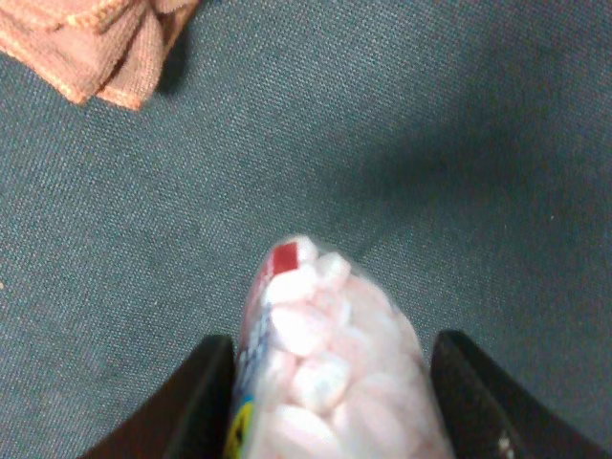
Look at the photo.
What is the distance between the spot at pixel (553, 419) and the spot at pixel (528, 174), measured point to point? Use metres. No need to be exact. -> 0.22 m
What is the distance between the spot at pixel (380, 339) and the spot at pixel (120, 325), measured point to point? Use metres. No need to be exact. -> 0.21 m
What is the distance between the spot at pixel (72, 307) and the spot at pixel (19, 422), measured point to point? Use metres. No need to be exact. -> 0.07 m
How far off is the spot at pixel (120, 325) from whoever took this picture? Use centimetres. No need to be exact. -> 28 cm
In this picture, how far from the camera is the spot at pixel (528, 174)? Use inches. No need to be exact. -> 11 in
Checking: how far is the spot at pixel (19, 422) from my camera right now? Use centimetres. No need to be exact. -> 30 cm
